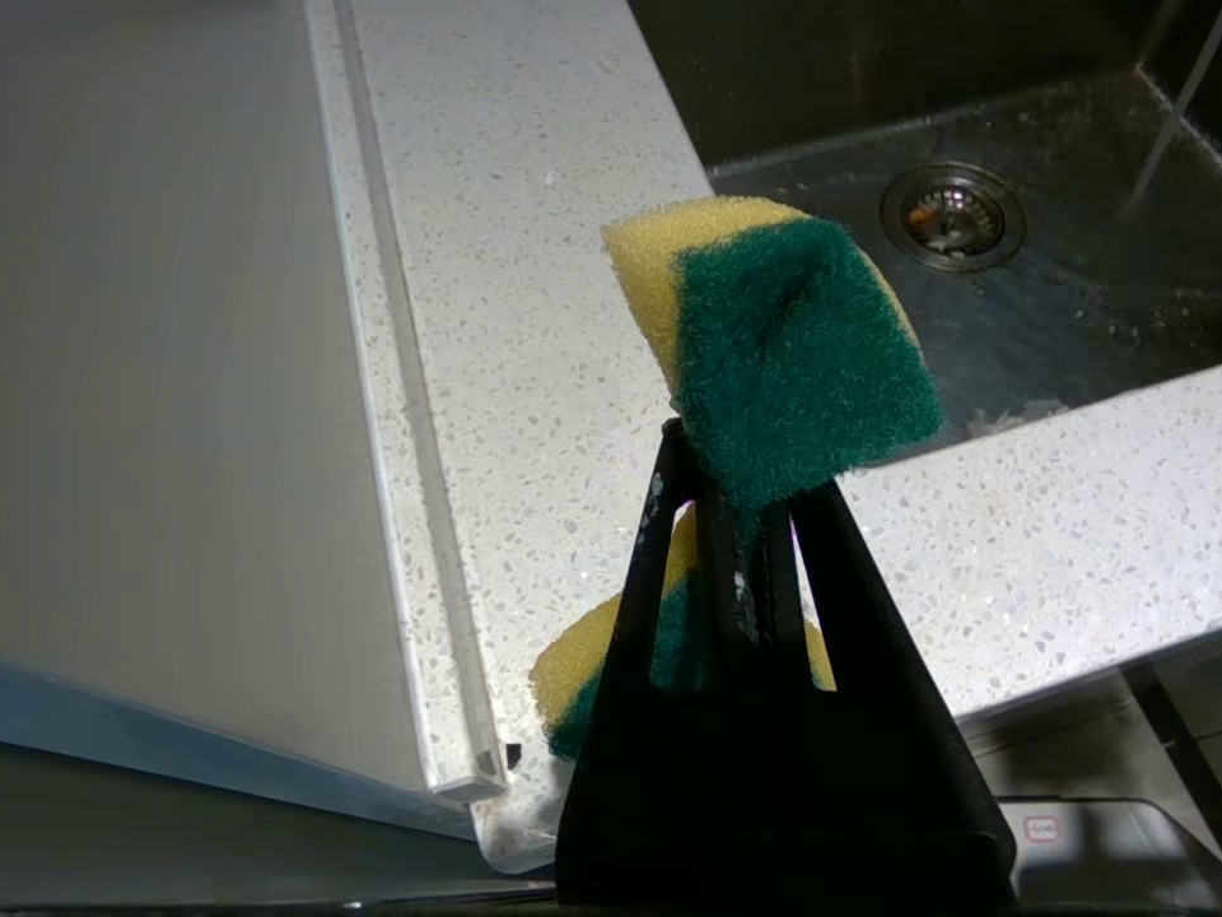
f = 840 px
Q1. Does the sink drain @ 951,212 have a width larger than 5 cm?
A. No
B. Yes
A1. B

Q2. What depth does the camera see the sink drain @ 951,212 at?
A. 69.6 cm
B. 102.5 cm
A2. A

